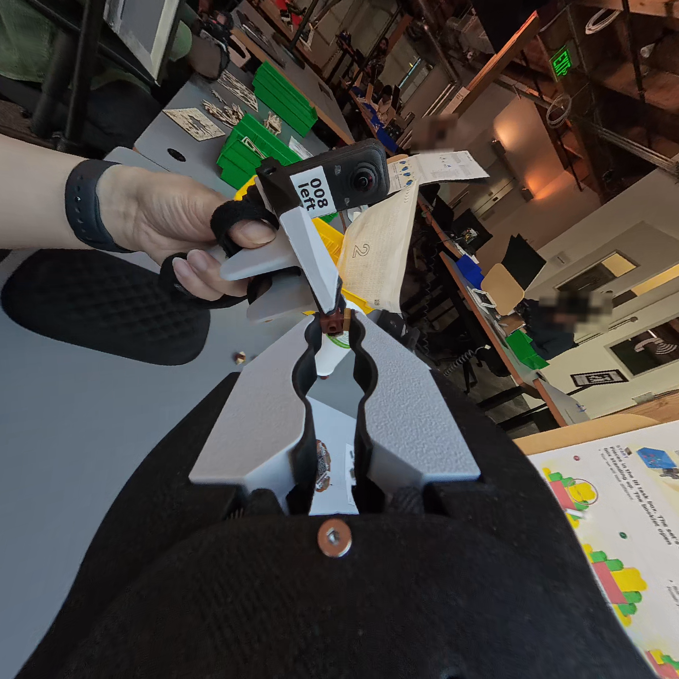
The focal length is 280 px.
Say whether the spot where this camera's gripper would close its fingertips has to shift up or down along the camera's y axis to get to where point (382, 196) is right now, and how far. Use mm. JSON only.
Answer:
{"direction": "up", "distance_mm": 108}

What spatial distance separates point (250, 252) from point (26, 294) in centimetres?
27.1

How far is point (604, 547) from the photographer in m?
0.333

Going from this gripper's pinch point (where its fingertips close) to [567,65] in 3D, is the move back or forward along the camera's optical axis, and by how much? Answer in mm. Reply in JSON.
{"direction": "forward", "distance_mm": 3951}

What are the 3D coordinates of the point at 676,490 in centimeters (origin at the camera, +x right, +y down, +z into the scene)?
(38.6, 17.3, 32.6)

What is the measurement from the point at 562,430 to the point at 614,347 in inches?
177.15

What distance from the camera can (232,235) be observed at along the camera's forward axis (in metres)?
0.165

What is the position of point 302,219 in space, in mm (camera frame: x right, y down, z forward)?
(-19, -62, 147)

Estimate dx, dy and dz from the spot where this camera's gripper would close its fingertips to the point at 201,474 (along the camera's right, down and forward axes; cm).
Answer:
(-3.0, 4.4, -8.9)

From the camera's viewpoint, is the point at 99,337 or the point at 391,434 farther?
the point at 99,337

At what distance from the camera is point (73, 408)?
26.2 cm

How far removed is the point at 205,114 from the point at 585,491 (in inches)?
45.85

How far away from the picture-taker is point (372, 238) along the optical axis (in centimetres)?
58.0

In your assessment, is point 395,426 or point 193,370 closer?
point 395,426

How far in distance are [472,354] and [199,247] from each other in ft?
6.260

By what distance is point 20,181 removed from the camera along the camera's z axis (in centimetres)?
19.4

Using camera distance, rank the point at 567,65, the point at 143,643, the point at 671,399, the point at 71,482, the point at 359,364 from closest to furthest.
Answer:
the point at 143,643
the point at 359,364
the point at 71,482
the point at 671,399
the point at 567,65

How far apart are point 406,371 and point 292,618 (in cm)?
6.7

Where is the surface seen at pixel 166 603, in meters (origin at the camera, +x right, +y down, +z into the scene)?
(-0.026, 0.040, 0.043)

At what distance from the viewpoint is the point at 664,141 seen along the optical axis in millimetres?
4092

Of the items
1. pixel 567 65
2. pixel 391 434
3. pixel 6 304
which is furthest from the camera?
pixel 567 65

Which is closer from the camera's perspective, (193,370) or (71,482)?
(71,482)

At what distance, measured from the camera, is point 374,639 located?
1.56 inches

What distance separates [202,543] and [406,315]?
290.5cm

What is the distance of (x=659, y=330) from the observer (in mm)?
3363

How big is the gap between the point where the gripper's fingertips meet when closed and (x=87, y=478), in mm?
266

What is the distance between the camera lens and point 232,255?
171 millimetres
